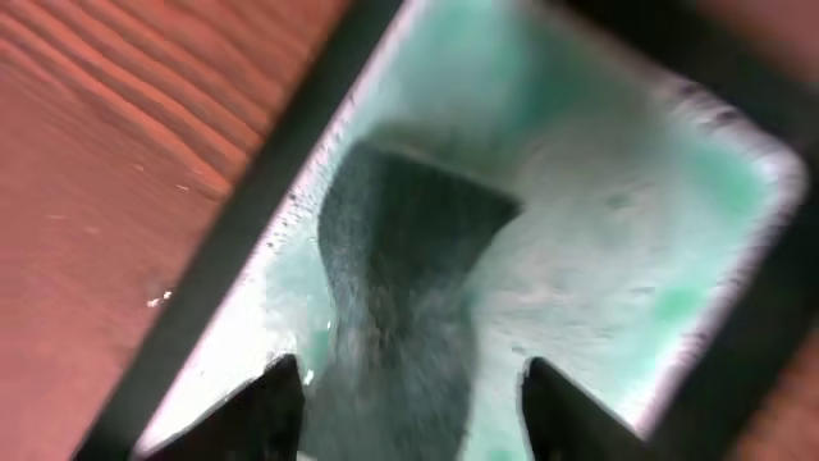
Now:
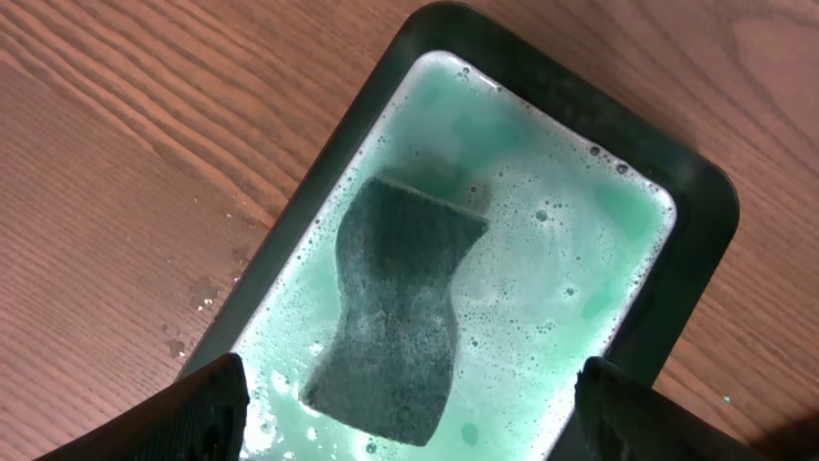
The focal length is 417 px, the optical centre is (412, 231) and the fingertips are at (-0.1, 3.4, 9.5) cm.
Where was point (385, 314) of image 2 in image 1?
[380, 333]
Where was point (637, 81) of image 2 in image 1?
out of view
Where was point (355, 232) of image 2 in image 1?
[338, 217]
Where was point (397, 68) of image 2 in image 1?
out of view
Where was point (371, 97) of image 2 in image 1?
[360, 26]
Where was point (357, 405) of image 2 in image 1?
[350, 450]
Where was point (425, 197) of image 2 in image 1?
[433, 168]
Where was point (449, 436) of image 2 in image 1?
out of view
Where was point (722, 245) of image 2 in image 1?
out of view
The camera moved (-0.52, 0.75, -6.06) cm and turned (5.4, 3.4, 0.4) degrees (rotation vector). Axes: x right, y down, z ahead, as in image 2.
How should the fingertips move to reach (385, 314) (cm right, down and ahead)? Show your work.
Same point in image 1: (380, 333)
Lens distortion: small
With the camera's turn undone = (380, 333) rotated by (-5.4, -3.4, -0.4) degrees = (355, 377)
Shift in y = 377 - 314 = 63 px
Pixels from centre = 377 - 231 = 146 px
Depth = (focal length * move down - pixels from centre * move ahead) / shift = (417 * 0.75 - 146 * (-6.06)) / 63 = (312.75 - (-884.76)) / 63 = 1197.51 / 63 = 19.0 cm
Right of the camera = (x - centre x) * depth / focal length = (385 - 412) * 19.0 / 417 = -1.2 cm
Down from the camera = (y - centre y) * depth / focal length = (314 - 231) * 19.0 / 417 = 3.8 cm
From the fingertips = (right, down, depth) - fingertips = (-1.2, 3.8, 19.0) - (-0.1, 3.4, 9.5) = (-1.1, 0.4, 9.5) cm
Would the fingertips close on that exact spot? no
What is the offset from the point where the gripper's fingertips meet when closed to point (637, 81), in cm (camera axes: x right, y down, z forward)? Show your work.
Same point in image 1: out of view, so can't triangulate
Depth by eye ≈ 24.5 cm
Right of the camera ≈ 13.4 cm
Down from the camera ≈ -8.9 cm
From the fingertips = (right, down, depth) - fingertips = (13.4, -8.9, 24.5) - (-0.1, 3.4, 9.5) = (13.5, -12.3, 15.0) cm
Would the fingertips close on that exact spot? no
